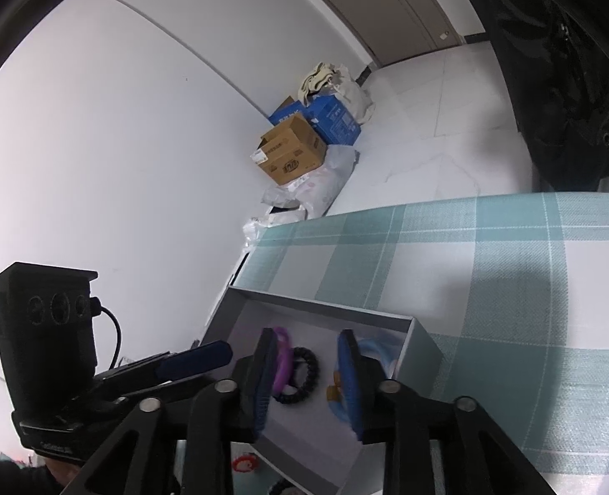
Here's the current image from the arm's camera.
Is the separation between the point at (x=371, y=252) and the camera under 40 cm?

yes

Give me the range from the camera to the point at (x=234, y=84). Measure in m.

1.11 m

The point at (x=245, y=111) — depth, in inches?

46 in

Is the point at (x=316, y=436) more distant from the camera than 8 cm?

yes

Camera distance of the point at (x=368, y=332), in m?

0.15 m

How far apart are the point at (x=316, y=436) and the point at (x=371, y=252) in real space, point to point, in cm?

16 cm

